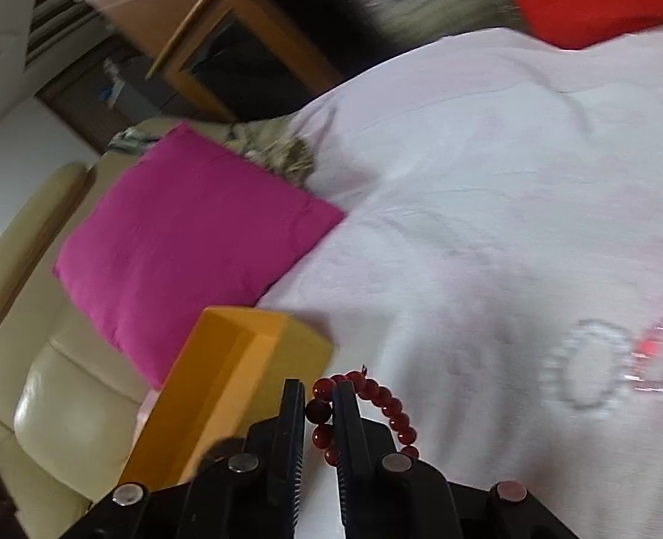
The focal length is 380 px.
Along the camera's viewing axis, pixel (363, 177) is 22.6in out.
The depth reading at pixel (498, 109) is 15.7in.
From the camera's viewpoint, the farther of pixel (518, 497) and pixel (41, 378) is pixel (41, 378).
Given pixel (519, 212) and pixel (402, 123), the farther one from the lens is pixel (402, 123).
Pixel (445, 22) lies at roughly 29.8in from the camera.
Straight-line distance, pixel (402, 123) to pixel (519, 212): 10.6in.
